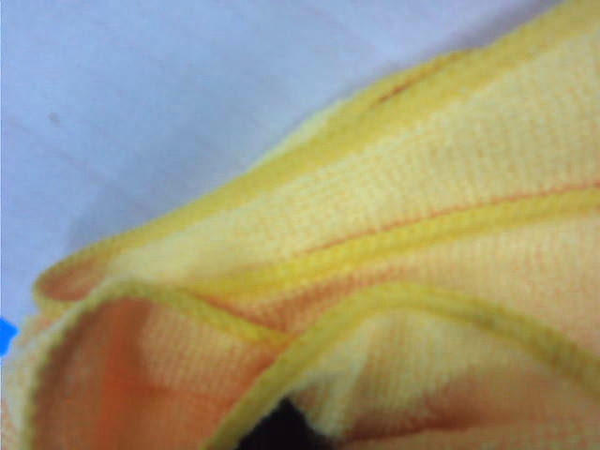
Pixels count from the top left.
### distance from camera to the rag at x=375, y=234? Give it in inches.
3.4 inches.

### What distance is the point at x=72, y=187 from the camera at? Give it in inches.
3.6 inches.

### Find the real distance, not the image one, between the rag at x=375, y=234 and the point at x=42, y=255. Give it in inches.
3.0 inches.

